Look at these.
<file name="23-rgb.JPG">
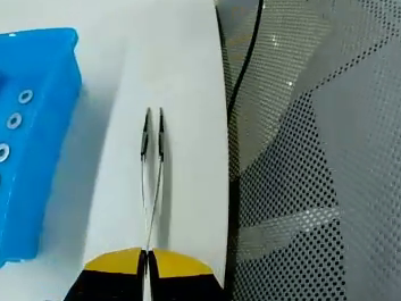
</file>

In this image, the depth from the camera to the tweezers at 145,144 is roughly 6.6 inches.
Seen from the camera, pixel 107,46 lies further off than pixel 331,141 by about 2.1 inches.
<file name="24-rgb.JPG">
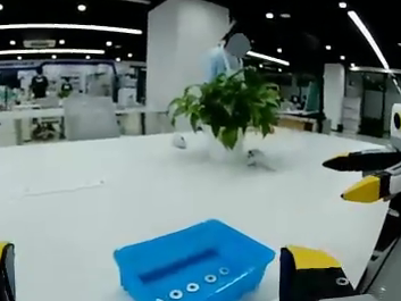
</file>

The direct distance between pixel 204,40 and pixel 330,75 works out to 142.1 inches.
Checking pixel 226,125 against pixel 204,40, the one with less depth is pixel 226,125.
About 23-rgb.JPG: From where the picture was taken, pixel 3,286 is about 4.0 inches away.
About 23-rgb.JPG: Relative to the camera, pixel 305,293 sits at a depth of 4.9 inches.
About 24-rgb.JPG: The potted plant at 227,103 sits 28.7 inches from the camera.
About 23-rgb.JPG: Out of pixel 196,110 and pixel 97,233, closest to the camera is pixel 97,233.
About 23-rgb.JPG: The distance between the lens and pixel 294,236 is 5.8 inches.
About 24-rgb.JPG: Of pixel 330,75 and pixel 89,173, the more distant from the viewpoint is pixel 330,75.
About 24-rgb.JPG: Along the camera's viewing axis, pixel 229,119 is 30.2 inches out.
